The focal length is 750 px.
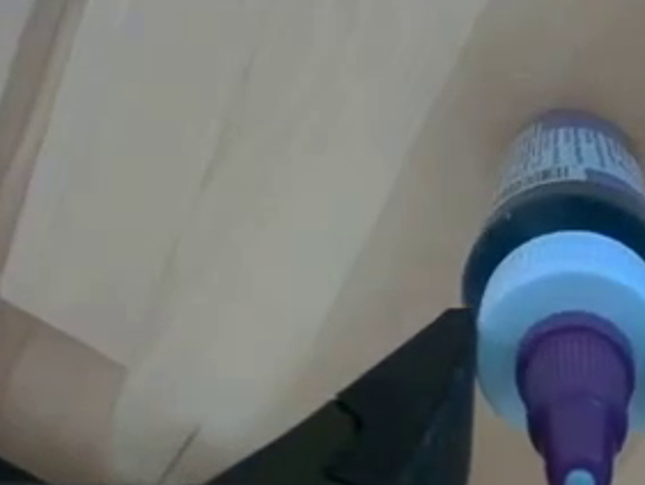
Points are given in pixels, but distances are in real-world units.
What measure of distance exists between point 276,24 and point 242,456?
131 millimetres

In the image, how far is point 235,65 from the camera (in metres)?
0.199

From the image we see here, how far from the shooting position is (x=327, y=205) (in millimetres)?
203

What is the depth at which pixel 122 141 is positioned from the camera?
0.218 meters

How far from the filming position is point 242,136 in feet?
0.672

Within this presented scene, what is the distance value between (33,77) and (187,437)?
11.4 centimetres

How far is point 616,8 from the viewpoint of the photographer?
0.162 meters

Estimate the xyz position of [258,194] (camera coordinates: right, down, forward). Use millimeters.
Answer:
(-16, -13, 209)

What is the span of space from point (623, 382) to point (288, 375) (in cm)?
14.7

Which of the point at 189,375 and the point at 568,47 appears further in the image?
the point at 189,375

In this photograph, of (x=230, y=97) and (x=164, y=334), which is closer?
(x=230, y=97)

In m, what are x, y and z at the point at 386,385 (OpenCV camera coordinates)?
(0.007, 0.015, 0.080)

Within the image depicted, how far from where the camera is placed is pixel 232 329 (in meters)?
0.227

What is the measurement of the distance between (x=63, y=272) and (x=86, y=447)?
6.0cm

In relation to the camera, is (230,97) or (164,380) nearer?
(230,97)

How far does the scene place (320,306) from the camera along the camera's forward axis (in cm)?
21.5

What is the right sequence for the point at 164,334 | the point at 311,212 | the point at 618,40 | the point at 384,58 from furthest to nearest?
the point at 164,334
the point at 311,212
the point at 384,58
the point at 618,40

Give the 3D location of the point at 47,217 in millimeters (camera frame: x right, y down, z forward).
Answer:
(-77, -8, 234)

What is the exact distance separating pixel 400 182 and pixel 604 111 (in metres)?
0.056

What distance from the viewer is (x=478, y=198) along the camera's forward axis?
7.41 inches

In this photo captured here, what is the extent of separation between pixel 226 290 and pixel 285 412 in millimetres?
41

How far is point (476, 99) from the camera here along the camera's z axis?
0.591 feet

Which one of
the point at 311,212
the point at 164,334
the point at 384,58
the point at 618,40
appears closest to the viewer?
the point at 618,40
